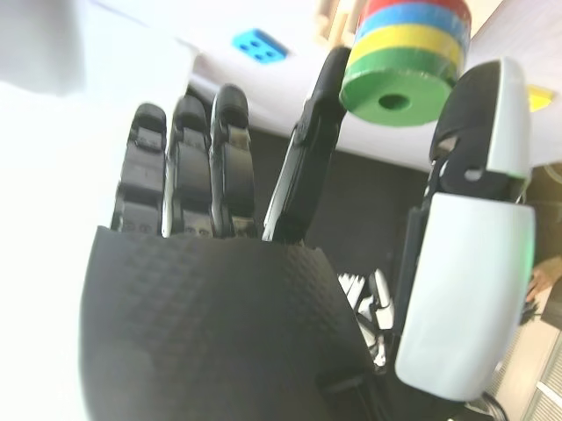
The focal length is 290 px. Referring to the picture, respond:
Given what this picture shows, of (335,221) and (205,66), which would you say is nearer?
(205,66)

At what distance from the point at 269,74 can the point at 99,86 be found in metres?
0.197

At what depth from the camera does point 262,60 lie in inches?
11.81

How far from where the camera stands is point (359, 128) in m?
0.503

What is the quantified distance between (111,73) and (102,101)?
0.110 feet

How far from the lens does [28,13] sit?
263mm

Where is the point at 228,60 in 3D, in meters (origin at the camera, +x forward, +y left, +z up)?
(0.343, 0.072, 0.203)

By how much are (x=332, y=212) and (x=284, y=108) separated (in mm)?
331

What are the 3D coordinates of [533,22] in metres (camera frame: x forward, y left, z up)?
(0.170, -0.149, 0.128)

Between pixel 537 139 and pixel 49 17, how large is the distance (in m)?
0.557

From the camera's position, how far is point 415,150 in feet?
1.753

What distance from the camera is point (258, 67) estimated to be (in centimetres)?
34.5

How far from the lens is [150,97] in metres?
0.339

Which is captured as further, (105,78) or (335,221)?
(335,221)

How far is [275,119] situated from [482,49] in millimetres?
405

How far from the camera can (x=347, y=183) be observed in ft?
2.461

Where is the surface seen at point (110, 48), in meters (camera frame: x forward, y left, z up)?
(0.317, 0.200, 0.204)

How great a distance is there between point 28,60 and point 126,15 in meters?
0.109

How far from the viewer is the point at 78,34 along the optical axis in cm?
30.8

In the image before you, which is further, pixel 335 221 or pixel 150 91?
pixel 335 221

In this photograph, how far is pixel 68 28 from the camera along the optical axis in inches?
11.88
